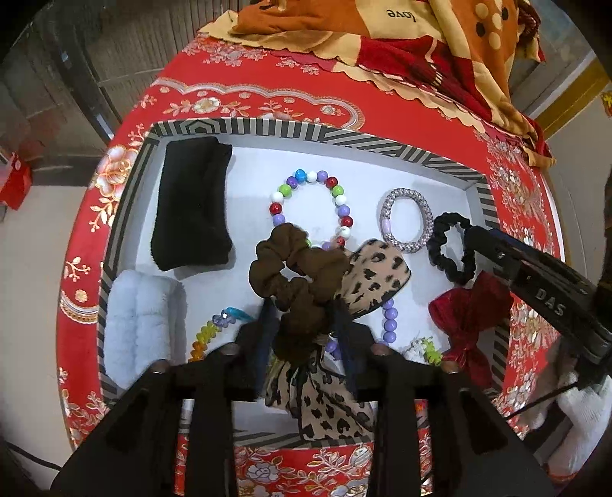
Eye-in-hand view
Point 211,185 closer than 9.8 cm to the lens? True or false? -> false
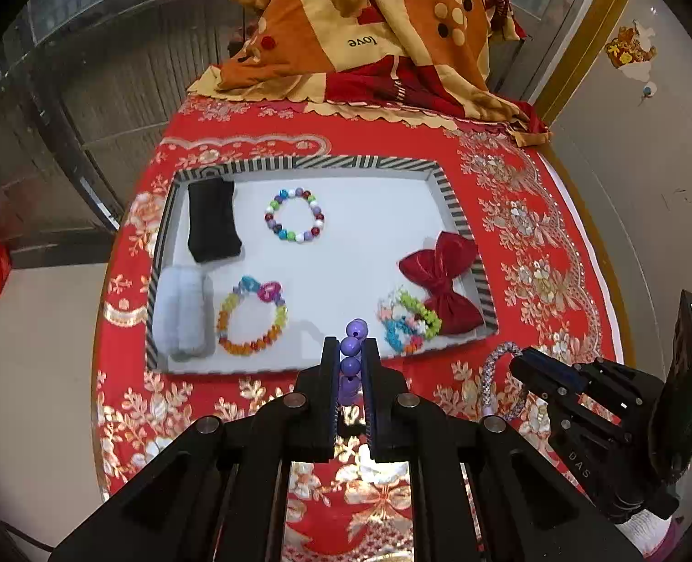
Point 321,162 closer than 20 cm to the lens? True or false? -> false
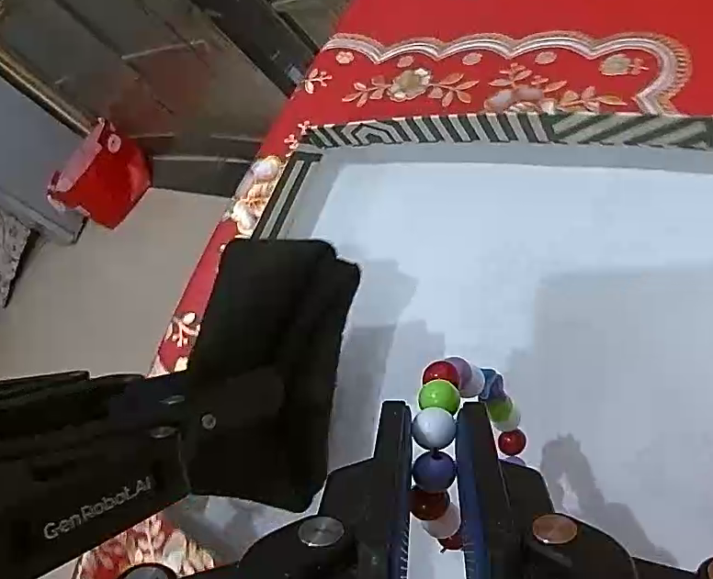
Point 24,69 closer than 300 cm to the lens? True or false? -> true
